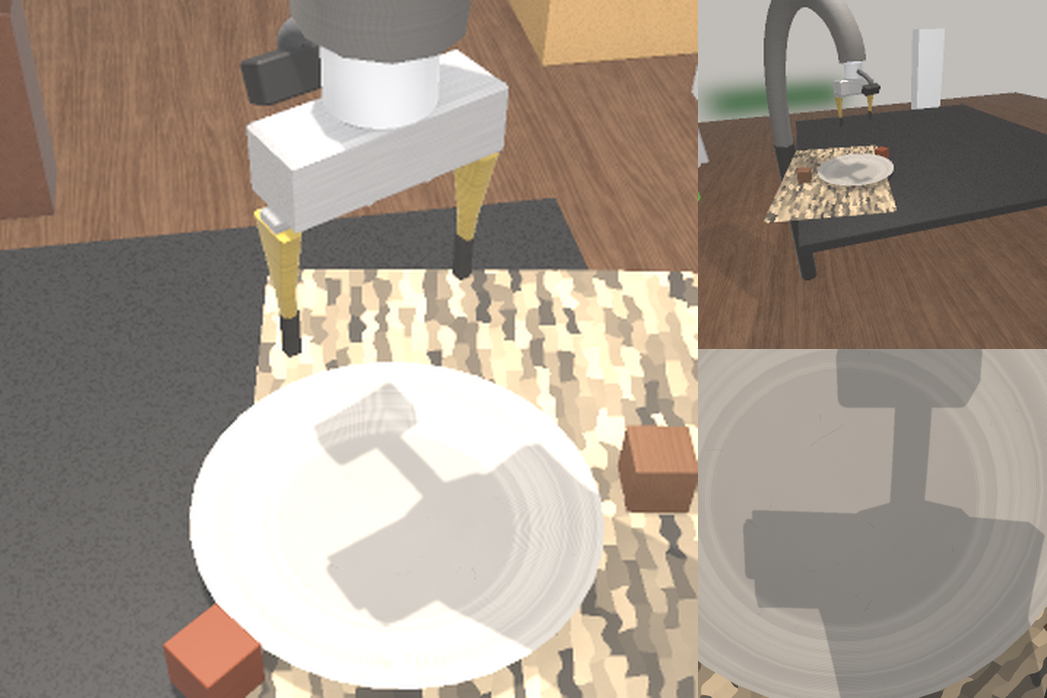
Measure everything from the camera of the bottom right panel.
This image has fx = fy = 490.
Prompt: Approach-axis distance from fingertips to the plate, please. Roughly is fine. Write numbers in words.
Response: Seventeen centimetres.

